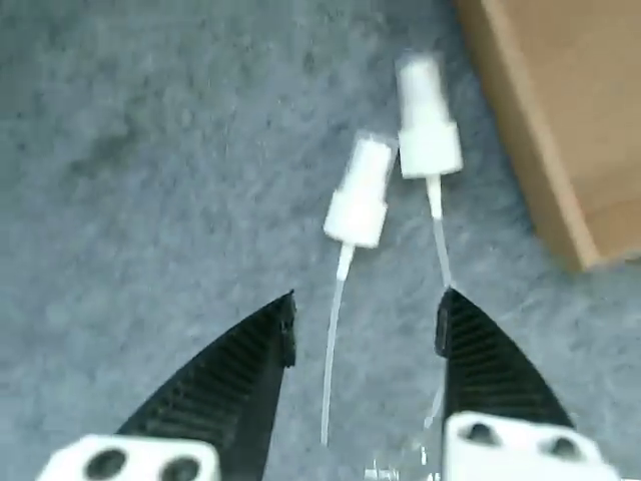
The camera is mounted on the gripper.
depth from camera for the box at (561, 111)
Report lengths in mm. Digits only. 170
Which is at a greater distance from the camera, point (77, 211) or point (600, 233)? point (77, 211)
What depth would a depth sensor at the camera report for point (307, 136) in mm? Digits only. 184
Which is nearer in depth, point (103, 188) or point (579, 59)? point (579, 59)
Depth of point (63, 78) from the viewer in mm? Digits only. 189
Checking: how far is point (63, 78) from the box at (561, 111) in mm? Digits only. 199
